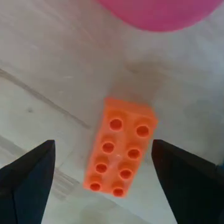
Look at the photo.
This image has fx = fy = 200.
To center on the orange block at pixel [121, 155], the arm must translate right.
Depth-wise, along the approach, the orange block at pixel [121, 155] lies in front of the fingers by 0.5 inches.
